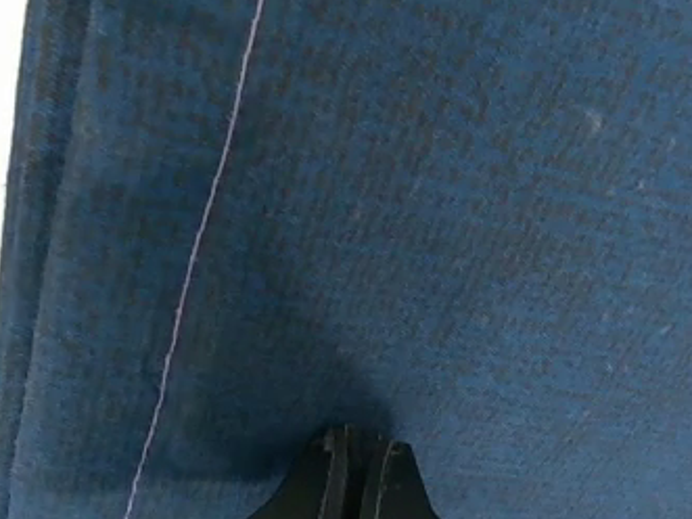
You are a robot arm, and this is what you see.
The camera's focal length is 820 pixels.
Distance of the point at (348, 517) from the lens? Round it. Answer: 10 cm
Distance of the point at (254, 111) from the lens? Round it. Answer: 11 cm
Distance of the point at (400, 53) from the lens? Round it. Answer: 11 cm
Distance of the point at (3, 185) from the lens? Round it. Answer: 11 cm
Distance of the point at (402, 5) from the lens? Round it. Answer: 10 cm
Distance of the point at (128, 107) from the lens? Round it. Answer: 10 cm
